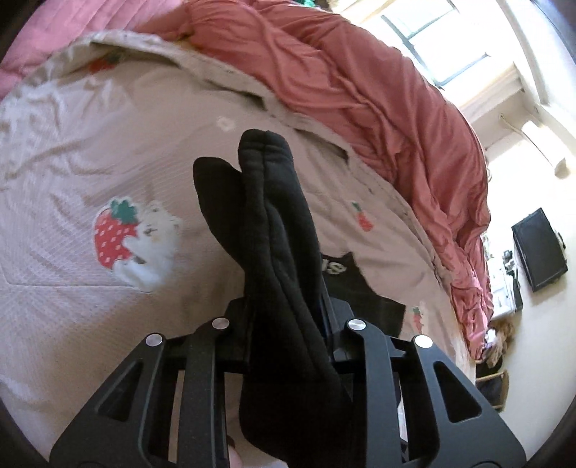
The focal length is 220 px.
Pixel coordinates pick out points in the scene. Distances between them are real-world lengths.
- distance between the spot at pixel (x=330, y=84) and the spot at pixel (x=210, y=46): 29 centimeters
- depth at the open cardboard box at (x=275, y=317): Not found
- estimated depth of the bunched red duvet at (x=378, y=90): 43 centimeters
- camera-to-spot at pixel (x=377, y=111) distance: 46 centimeters
